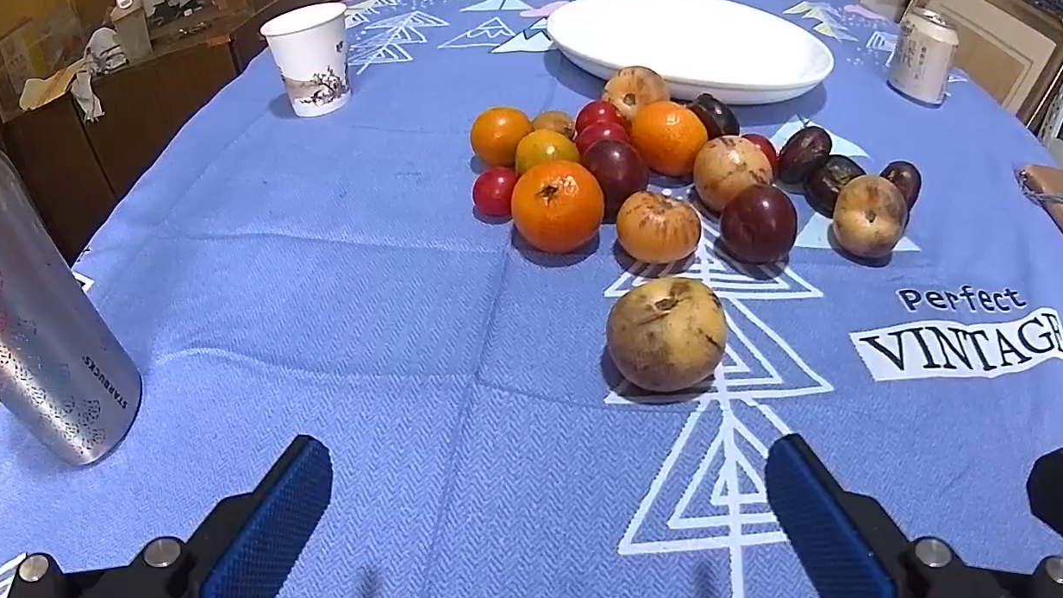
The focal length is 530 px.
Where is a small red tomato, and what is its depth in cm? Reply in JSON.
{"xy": [495, 185], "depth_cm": 27.8}
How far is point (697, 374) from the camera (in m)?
0.190
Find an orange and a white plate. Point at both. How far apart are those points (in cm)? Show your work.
Orange: pixel (557, 198), depth ~ 24.5 cm
White plate: pixel (729, 49), depth ~ 45.9 cm
Offset across the image ~ 26.1 cm
Depth offset = 45.9 - 24.5 = 21.4 cm
Straight-line distance = sqrt(offset across the image**2 + depth offset**2) = sqrt(26.1**2 + 21.4**2) = 33.8 cm
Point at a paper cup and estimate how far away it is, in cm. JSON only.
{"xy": [303, 38], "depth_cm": 34.8}
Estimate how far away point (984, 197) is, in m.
0.302
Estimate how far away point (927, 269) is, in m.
0.251
